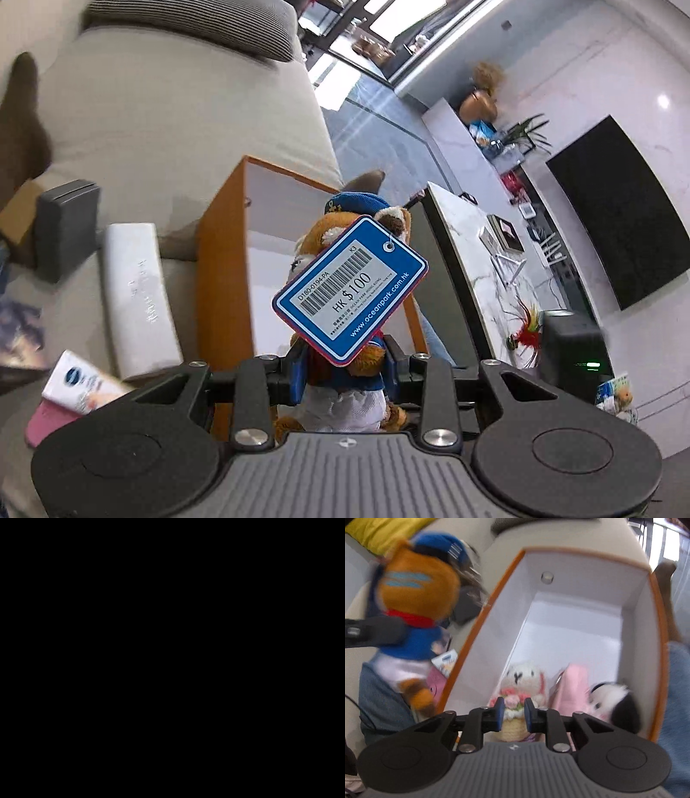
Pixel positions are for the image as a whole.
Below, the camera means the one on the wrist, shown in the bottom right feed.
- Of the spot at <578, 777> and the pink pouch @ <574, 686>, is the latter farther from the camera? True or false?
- true
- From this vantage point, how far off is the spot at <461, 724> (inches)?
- 3 in
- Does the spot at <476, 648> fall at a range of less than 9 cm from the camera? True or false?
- false
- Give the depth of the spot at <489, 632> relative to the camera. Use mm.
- 206 mm
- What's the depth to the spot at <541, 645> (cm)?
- 27 cm
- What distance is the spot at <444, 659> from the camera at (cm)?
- 30 cm
